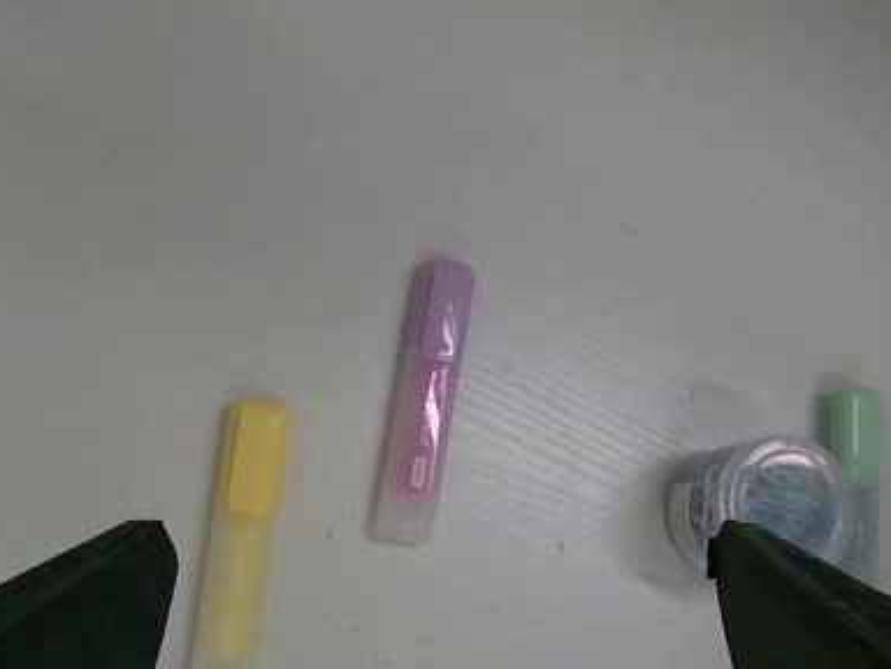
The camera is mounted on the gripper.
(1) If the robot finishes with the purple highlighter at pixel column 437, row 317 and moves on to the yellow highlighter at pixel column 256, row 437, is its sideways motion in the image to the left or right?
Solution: left
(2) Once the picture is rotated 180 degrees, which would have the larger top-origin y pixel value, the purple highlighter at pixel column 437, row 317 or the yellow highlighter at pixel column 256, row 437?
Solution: the purple highlighter
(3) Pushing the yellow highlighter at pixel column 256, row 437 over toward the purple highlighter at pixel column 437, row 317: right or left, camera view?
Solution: right
